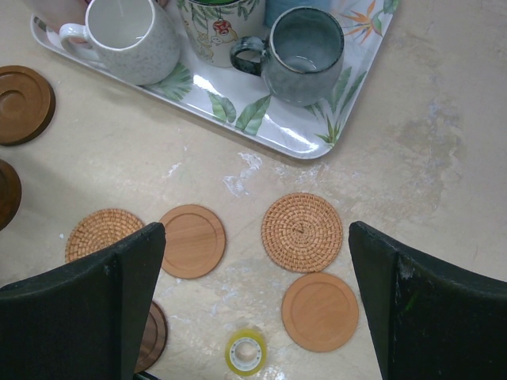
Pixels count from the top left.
**Question:** Would a 70 cm advance of the TCP along its approach vector fall short of the tray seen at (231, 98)? Return JSON.
**Answer:** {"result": false}

**Question:** How far away does the woven coaster seen at (302, 226) sit from the point where this was shot? (in cm) Return JSON.
**Answer:** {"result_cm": 38.5}

**Question:** which way to nudge the arm for the woven coaster seen at (302, 226), left or right
Return JSON.
**Answer:** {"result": "right"}

